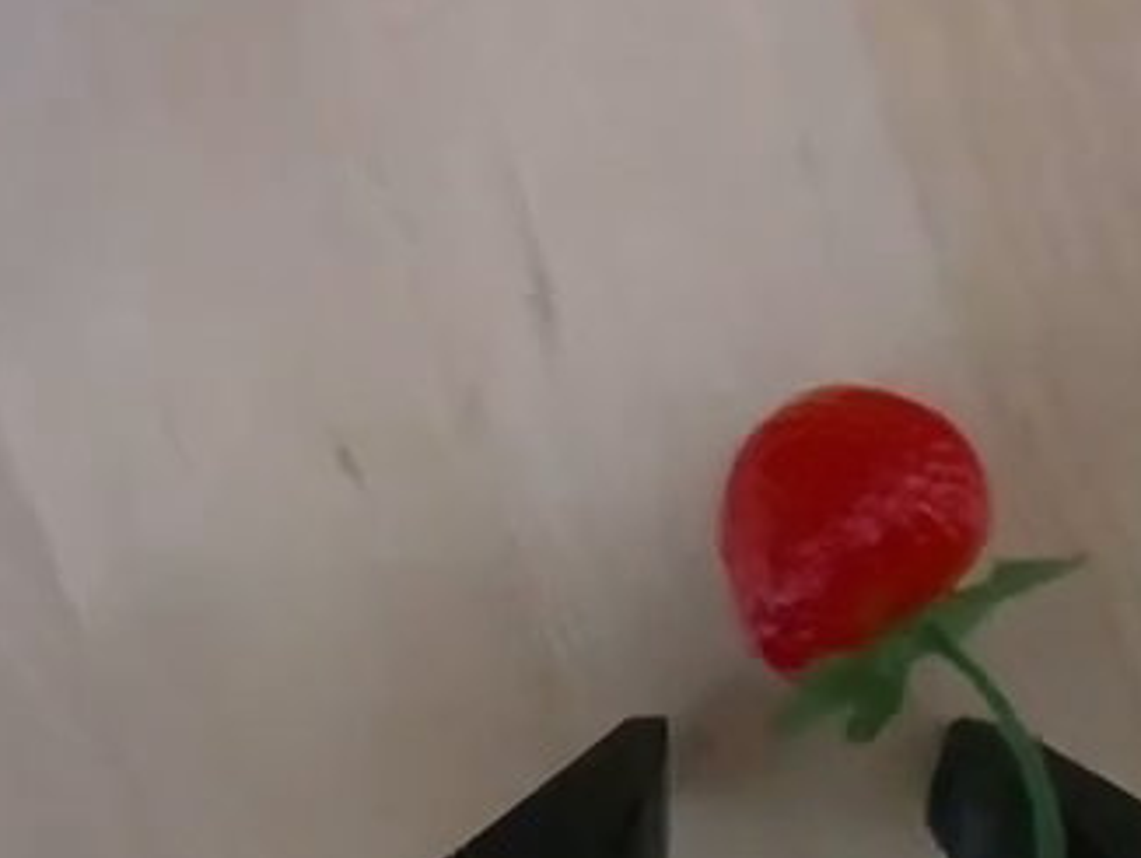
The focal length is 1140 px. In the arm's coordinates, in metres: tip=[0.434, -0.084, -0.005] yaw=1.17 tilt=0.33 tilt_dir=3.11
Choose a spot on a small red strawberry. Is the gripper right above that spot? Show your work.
Small red strawberry: at (859, 509)
Going straight down, the gripper lands at: (822, 769)
Error right in the picture ≈ 0.003 m
Error up in the picture ≈ 0.025 m
Picture right, in the arm's axes = (cos(yaw), sin(yaw)) = (cos(1.17), sin(1.17)) = (0.390, 0.921)
Picture up, in the arm's axes = (-sin(yaw), cos(yaw)) = (-0.921, 0.390)
Move = error right * picture right + error up * picture up = 0.003 * (0.390, 0.921) + 0.025 * (-0.921, 0.390) = (-0.022, 0.013) m
New position = tip + move = (0.434, -0.084) + (-0.022, 0.013) = (0.412, -0.071) m
Length of the move = sqrt((-0.022)^2 + 0.013^2) = 0.026 m
Lined up (within 0.02 m)? 0.026 >= 0.02, so no
